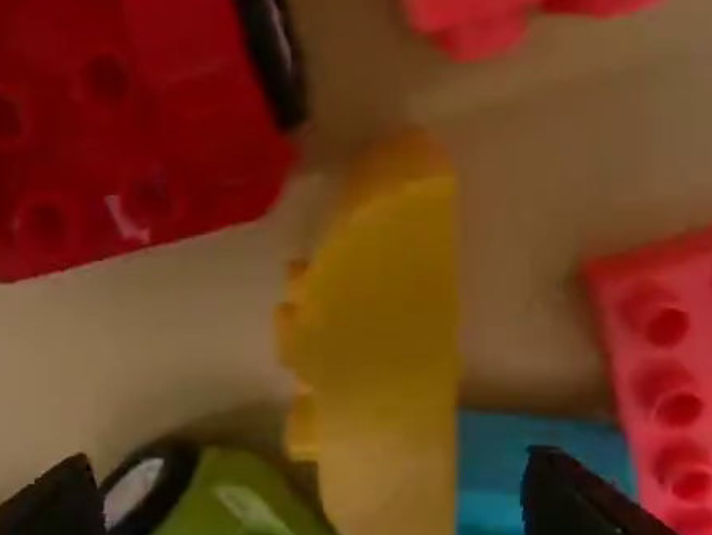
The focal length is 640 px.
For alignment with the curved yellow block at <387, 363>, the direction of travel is right.
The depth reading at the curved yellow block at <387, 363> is 3 inches.
